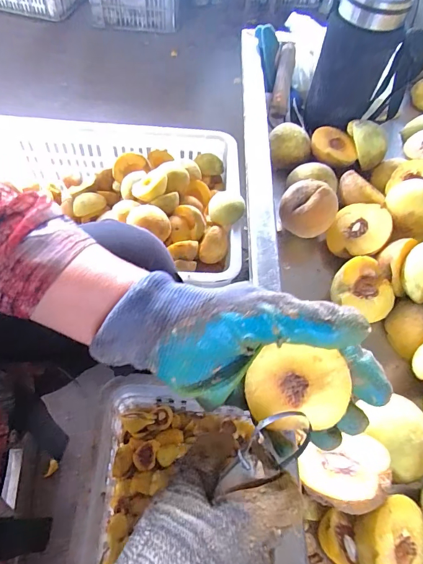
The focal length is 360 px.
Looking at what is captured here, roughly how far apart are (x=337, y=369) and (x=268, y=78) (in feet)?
1.641

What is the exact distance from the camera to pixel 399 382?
0.359 metres

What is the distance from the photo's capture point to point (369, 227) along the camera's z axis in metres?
0.401

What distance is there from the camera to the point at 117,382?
1.501ft

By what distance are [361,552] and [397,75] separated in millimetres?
509

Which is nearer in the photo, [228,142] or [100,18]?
[228,142]

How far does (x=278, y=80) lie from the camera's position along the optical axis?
534 millimetres

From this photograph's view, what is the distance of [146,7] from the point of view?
1.404 metres

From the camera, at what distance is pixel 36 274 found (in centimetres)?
22.6

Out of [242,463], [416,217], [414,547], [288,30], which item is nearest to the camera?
[242,463]

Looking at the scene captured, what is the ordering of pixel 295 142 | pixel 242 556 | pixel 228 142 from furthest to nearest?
pixel 228 142
pixel 295 142
pixel 242 556

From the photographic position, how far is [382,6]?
0.401m

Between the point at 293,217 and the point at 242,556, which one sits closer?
the point at 242,556

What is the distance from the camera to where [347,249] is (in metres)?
0.404

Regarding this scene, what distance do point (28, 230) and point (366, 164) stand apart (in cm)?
43.1

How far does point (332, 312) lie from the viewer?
0.676 ft

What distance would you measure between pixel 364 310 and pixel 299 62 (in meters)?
0.390

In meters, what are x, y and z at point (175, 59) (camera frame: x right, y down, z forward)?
(-0.143, -0.871, 1.426)

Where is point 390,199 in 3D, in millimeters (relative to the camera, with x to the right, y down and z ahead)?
(199, -92, 413)

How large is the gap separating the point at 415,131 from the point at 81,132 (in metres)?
0.582

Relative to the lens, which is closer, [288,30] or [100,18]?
[288,30]

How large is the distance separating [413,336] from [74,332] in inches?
12.26

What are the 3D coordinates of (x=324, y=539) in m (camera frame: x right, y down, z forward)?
(0.082, 0.189, 0.268)
